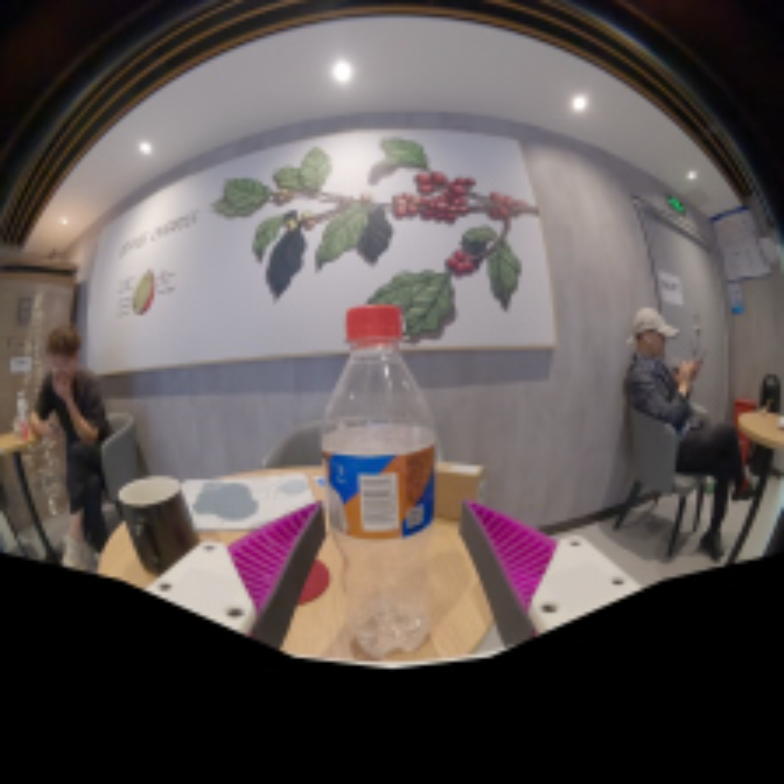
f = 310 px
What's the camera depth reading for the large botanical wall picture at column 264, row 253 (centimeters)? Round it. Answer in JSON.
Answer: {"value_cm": 125}
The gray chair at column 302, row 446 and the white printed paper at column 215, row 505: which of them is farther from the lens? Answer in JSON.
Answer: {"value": "gray chair"}
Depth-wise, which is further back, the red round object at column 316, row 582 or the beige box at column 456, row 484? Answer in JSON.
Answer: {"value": "beige box"}
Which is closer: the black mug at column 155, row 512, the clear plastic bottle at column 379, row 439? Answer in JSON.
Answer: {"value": "clear plastic bottle"}
